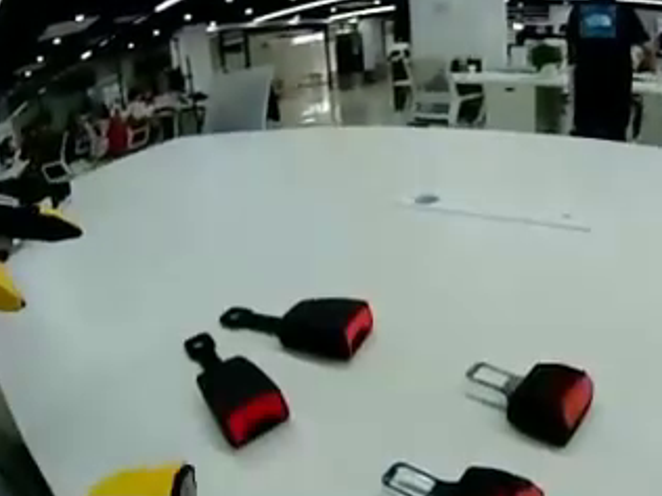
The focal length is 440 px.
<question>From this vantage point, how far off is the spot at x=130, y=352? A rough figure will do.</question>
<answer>around 422 mm</answer>
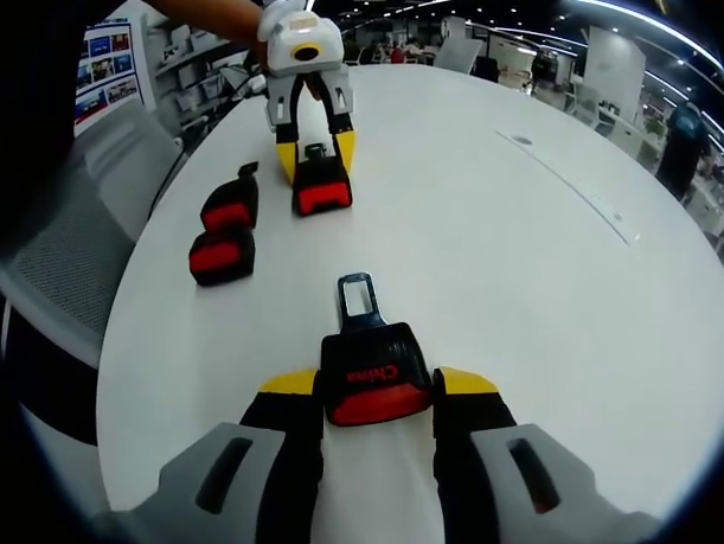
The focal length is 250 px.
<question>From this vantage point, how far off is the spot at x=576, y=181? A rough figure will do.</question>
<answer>around 248 mm</answer>
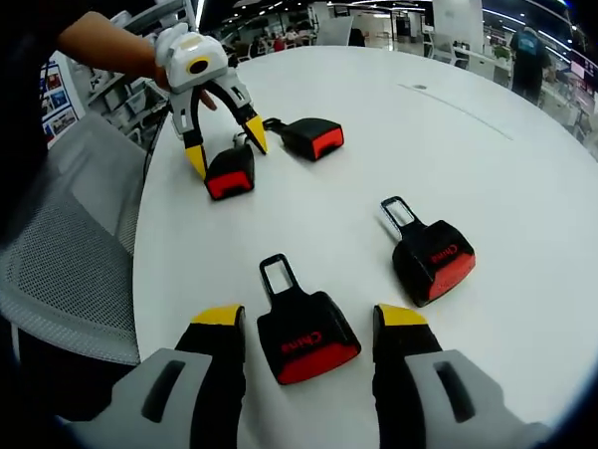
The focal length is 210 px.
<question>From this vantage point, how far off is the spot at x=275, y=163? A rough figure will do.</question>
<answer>around 243 mm</answer>
